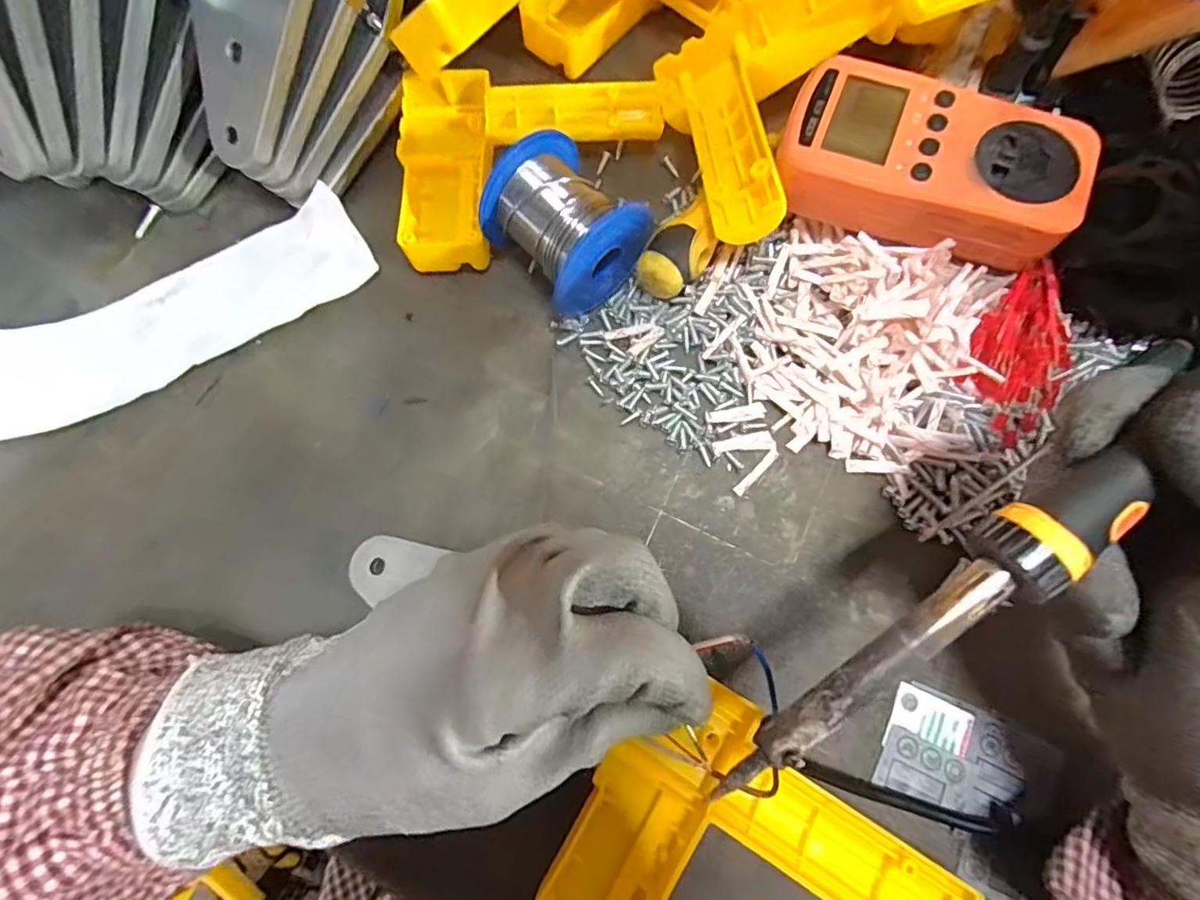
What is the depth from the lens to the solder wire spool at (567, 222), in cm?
27.9
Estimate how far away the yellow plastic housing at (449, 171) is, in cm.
31.0
